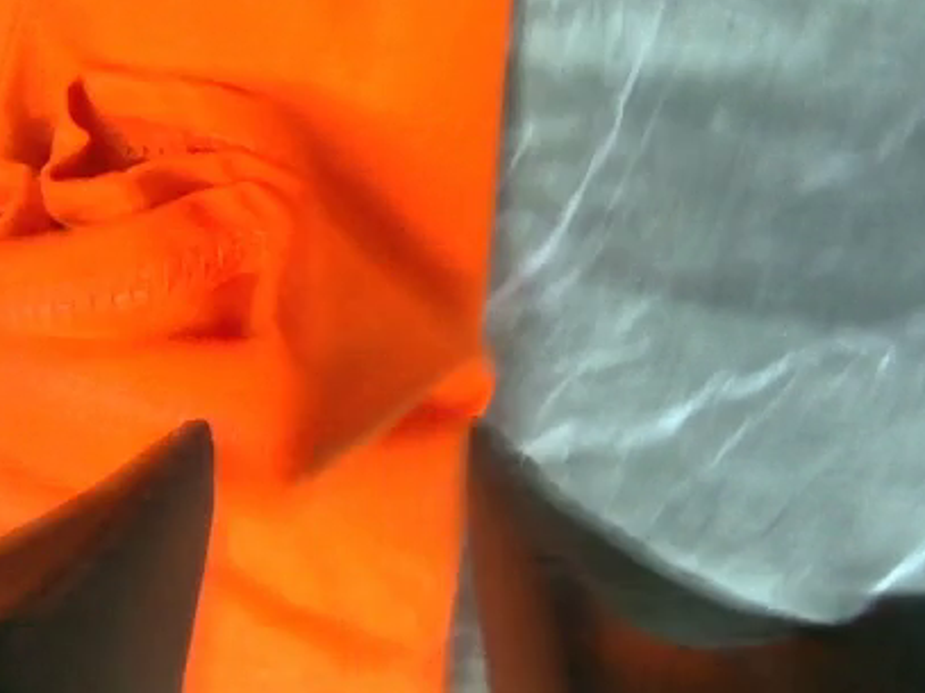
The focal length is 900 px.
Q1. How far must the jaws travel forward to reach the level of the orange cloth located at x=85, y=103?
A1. Approximately 0.061m

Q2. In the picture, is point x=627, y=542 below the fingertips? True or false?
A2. True

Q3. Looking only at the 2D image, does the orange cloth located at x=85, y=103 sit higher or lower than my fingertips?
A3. Higher

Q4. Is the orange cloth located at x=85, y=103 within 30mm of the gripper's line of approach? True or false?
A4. False

